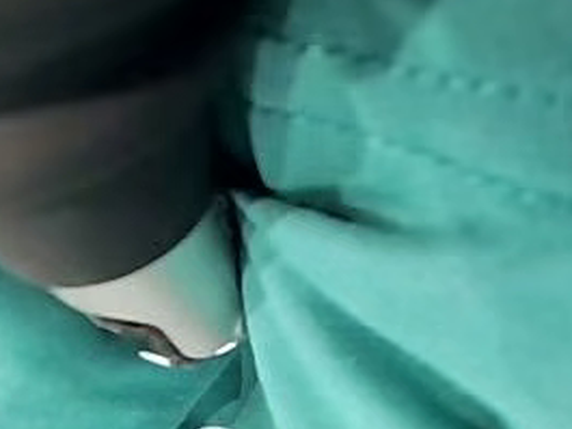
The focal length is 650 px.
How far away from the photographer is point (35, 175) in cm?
11.1

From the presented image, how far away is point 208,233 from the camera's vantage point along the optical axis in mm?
104

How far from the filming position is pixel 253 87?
0.281ft

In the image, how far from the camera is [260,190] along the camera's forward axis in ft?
0.31

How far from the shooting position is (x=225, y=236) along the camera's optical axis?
10.4cm

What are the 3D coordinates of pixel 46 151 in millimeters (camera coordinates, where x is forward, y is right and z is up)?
(98, -34, 9)

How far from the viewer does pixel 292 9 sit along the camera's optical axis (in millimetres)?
92

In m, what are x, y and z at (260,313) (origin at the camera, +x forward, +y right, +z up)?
(0.102, -0.004, -0.016)

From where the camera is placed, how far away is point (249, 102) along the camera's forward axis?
3.50 inches

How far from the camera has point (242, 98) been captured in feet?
0.29

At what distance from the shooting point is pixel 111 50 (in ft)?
0.26
